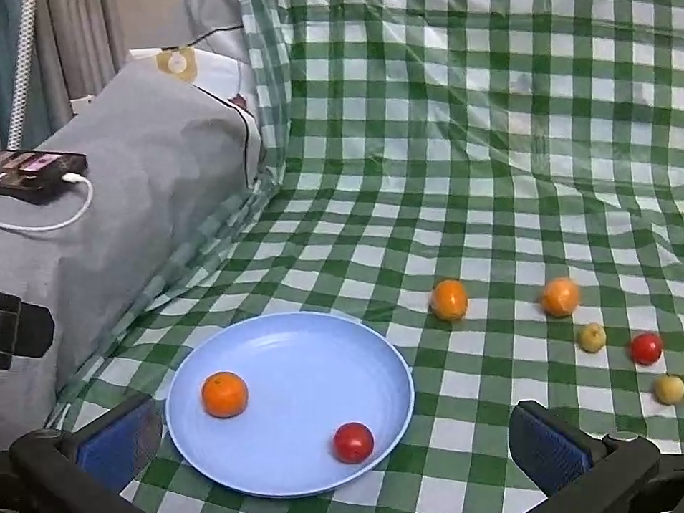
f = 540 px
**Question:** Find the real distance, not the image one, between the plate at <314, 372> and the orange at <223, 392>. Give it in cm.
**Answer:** It comes to 8.5 cm.

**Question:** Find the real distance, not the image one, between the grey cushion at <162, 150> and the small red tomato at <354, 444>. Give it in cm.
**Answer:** It comes to 39.1 cm.

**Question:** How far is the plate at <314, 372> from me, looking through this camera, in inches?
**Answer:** It's 18.2 in away.

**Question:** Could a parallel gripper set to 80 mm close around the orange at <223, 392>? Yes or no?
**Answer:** Yes

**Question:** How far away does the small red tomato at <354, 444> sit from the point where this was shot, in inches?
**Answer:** I'd say 14.8 in.

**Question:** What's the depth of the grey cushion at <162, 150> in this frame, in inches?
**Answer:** It's 22.6 in away.

